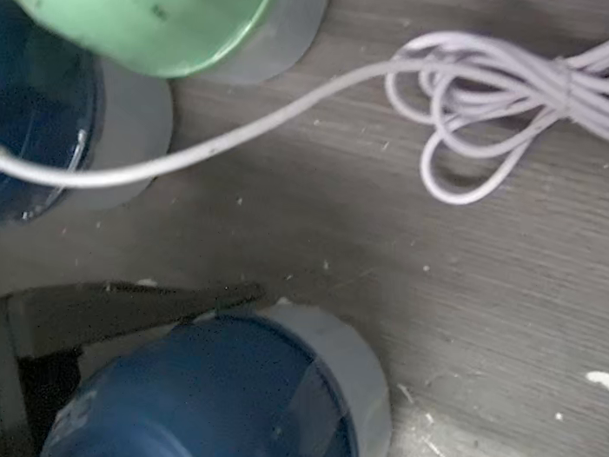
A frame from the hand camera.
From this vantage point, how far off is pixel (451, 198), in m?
About 0.225m.
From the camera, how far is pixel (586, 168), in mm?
About 213mm.
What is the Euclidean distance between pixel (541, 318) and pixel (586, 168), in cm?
About 5.8cm.
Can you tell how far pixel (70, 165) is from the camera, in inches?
About 8.9in.
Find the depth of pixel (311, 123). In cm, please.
About 26.1cm.
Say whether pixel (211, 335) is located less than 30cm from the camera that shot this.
Yes.
